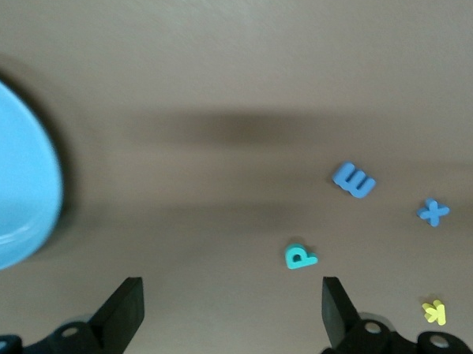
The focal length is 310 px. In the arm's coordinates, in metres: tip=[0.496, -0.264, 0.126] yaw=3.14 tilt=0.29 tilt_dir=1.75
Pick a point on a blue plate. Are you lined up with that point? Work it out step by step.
Blue plate: pixel (30, 177)
Where the gripper would land: (233, 182)
Error right in the picture ≈ -0.178 m
Error up in the picture ≈ 0.018 m
Picture right, in the arm's axes = (cos(yaw), sin(yaw)) = (cos(3.14), sin(3.14)) = (-1.000, 0.002)
Picture up, in the arm's axes = (-sin(yaw), cos(yaw)) = (-0.002, -1.000)
Move = error right × picture right + error up × picture up = -0.178 × (-1.000, 0.002) + 0.018 × (-0.002, -1.000) = (0.178, -0.018) m
New position = tip + move = (0.496, -0.264) + (0.178, -0.018) = (0.674, -0.282) m
Length of the move = √(0.178² + (-0.018)²) = 0.179 m
Lined up (within 0.02 m)? 0.179 ≥ 0.02, so no
